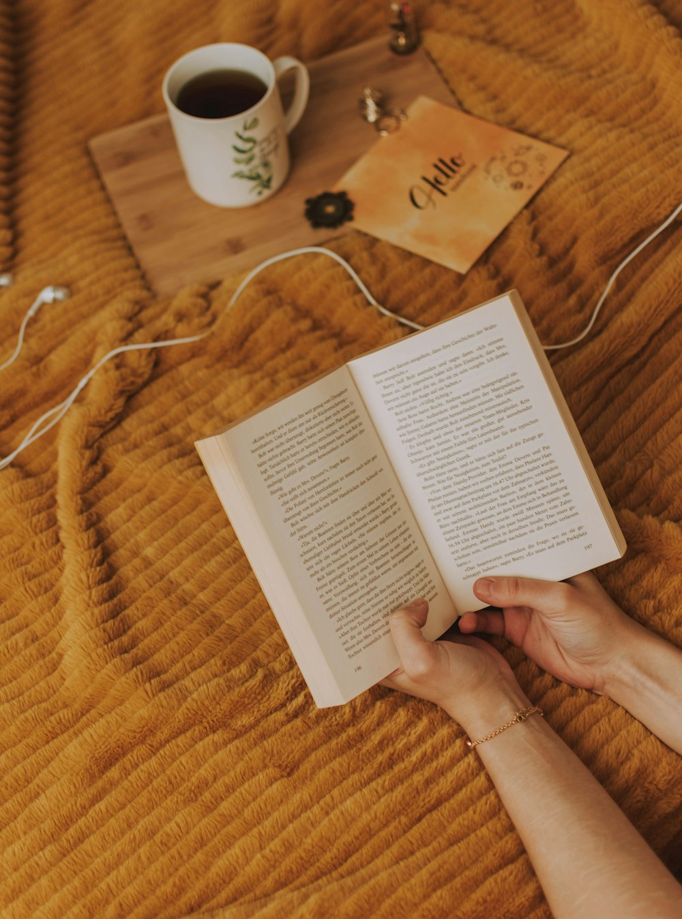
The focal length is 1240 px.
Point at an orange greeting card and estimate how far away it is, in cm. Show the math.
Location: (445, 182)
Edges: (353, 200), (567, 154)
Apparent size = sqrt((567 - 353)^2 + (200 - 154)^2) = 219 px
True size ≈ 17.5 cm
Depth = focal length * true size / apparent size = 1240 * 17.5 / 219 = 99.1 cm
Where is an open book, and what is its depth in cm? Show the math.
Location: (410, 489)
Edges: (258, 577), (564, 400)
Apparent size = sqrt((564 - 258)^2 + (577 - 400)^2) = 354 px
True size ≈ 22.4 cm
Depth = focal length * true size / apparent size = 1240 * 22.4 / 354 = 78.5 cm
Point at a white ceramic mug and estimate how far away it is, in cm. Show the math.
Location: (239, 136)
Edges: (234, 206), (236, 44)
Apparent size = sqrt((236 - 234)^2 + (206 - 44)^2) = 162 px
True size ≈ 12.3 cm
Depth = focal length * true size / apparent size = 1240 * 12.3 / 162 = 94.1 cm
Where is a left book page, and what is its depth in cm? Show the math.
Location: (326, 532)
Edges: (282, 400), (376, 681)
Apparent size = sqrt((376 - 282)^2 + (681 - 400)^2) = 296 px
True size ≈ 18.5 cm
Depth = focal length * true size / apparent size = 1240 * 18.5 / 296 = 77.5 cm
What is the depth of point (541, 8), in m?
1.07
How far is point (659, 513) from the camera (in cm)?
86.7
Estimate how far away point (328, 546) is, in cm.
77.8
